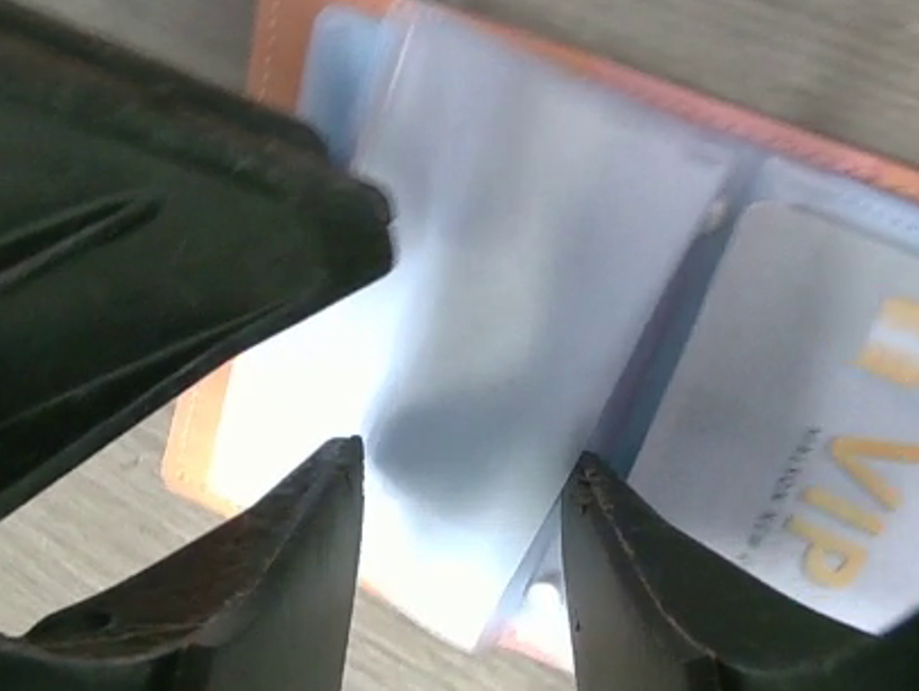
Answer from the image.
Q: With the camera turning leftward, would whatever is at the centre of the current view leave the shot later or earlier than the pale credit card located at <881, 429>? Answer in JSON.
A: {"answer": "later"}
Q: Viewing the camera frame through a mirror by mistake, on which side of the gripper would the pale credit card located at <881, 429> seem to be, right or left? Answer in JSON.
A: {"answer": "left"}
